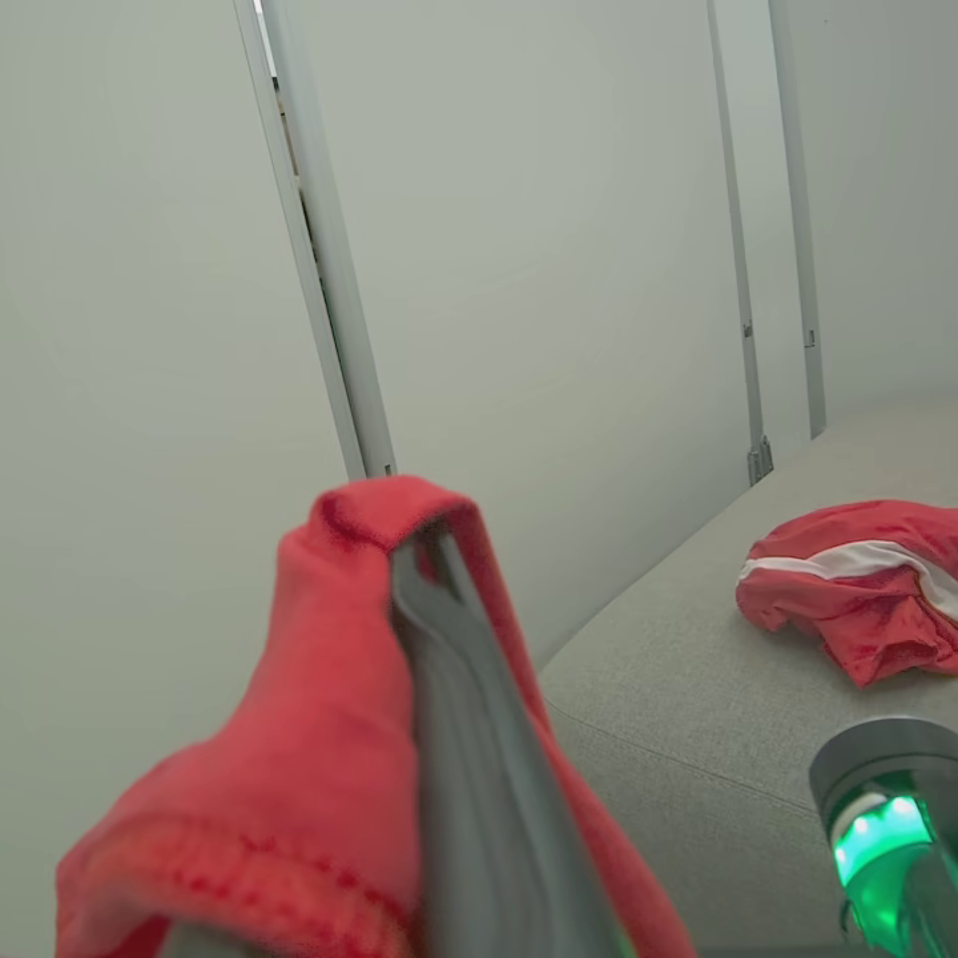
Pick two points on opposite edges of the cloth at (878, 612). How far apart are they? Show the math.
True span ≈ 12.8 cm
Edge pixels: (865, 501), (887, 676)
Span in the image = sqrt((887 - 865)^2 + (676 - 501)^2) = 176 px
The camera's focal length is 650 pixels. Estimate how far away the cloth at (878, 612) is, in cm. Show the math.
Distance = focal length * true span / span in the image = 650 * 12.8 / 176 = 47.3 cm
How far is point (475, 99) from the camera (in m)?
0.84
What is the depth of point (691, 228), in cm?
124.6
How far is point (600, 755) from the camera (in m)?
0.51
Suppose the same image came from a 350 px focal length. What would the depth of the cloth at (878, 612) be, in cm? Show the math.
Distance = focal length * true span / span in the image = 350 * 12.8 / 176 = 25.5 cm
